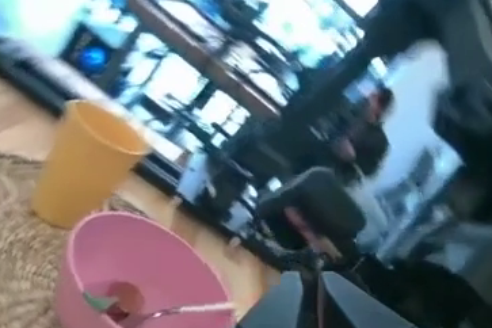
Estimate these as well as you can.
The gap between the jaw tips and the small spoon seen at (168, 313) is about 320 mm.
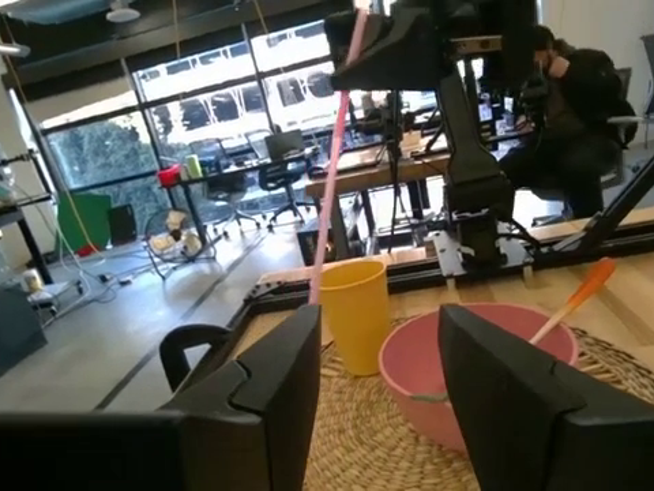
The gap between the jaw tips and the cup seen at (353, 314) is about 342 mm.
